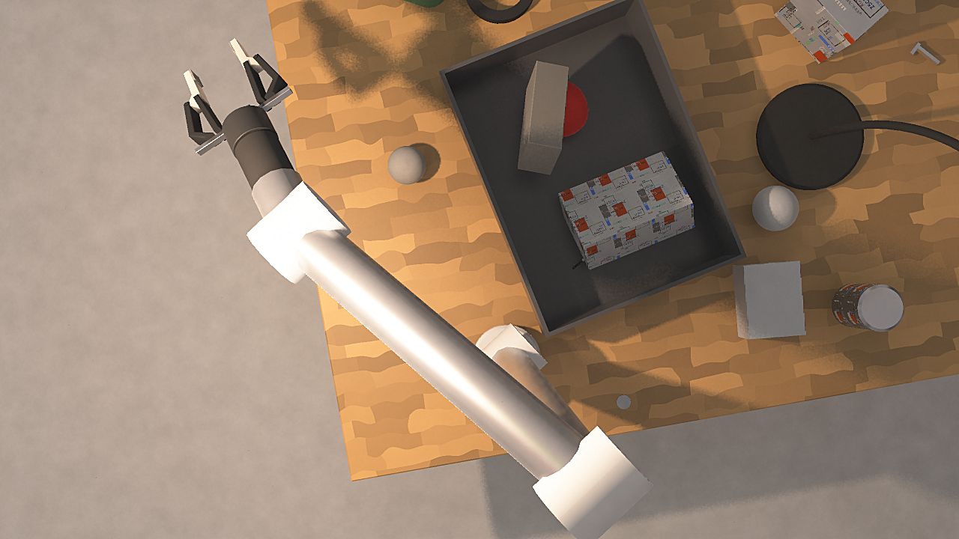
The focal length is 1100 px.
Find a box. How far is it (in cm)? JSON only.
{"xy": [627, 209], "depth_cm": 155.5}
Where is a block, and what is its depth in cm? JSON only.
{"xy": [543, 117], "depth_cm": 146.4}
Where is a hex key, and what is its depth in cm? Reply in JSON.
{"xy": [924, 53], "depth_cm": 164.2}
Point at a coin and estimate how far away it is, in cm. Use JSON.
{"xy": [623, 402], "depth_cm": 164.8}
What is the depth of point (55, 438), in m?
2.25
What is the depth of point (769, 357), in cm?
165.0
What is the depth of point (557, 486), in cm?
100.2
